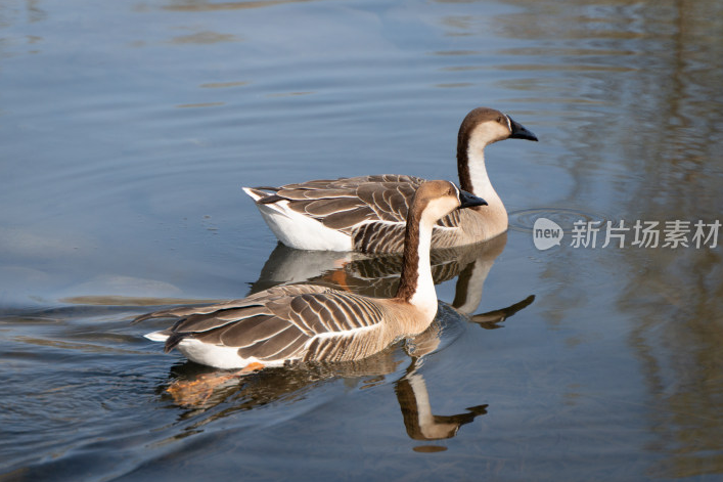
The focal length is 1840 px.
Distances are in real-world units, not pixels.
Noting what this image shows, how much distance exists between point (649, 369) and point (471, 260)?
230 inches

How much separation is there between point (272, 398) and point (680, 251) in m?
6.15

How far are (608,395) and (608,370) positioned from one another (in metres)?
0.72

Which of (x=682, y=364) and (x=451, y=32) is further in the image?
(x=451, y=32)

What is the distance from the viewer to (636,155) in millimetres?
22266

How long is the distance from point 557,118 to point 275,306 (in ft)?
38.6

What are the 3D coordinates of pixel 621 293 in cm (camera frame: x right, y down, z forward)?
(228, 46, 1614)

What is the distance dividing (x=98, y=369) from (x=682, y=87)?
14565 millimetres

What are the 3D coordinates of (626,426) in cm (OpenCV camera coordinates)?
(171, 119, 1188)

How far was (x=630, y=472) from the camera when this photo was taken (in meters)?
10.9

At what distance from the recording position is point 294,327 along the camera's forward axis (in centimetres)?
1377

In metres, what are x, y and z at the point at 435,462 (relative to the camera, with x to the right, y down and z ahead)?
(0.45, 1.35, 11.22)

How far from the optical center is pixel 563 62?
28743 mm

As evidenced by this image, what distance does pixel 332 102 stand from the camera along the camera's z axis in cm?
2638

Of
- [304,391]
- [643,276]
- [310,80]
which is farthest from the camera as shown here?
[310,80]

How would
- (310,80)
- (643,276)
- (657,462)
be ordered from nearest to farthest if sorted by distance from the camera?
1. (657,462)
2. (643,276)
3. (310,80)

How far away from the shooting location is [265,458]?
11.3 meters

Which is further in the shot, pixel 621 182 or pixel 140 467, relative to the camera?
pixel 621 182

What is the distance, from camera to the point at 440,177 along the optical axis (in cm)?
2186

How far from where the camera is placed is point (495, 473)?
429 inches

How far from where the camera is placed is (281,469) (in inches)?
436

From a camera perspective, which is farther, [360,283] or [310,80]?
[310,80]

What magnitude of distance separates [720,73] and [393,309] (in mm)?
13656
